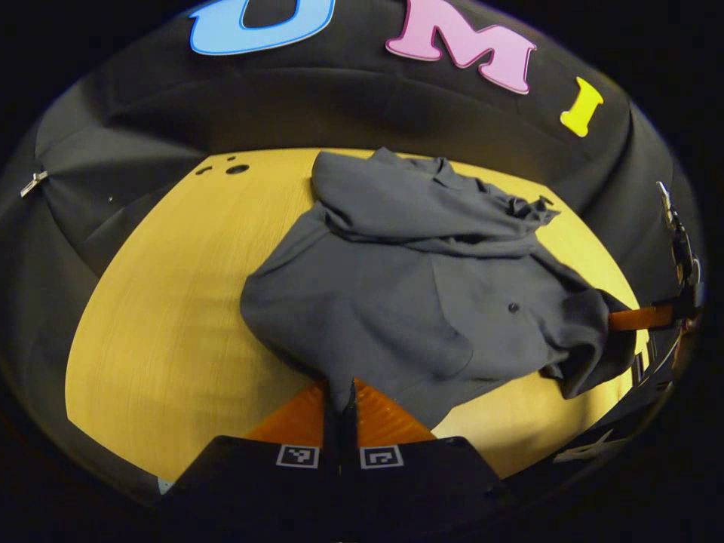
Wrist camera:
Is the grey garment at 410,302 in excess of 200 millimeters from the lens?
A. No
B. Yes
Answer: B
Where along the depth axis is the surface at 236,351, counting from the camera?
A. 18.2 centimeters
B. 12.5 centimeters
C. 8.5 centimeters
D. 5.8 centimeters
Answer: A
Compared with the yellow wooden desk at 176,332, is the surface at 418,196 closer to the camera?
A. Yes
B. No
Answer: B
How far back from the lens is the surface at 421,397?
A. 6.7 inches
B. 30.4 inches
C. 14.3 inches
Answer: A
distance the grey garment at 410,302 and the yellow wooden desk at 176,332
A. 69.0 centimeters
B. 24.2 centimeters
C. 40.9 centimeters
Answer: B
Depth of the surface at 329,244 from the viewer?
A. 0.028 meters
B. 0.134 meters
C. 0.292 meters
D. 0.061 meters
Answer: C
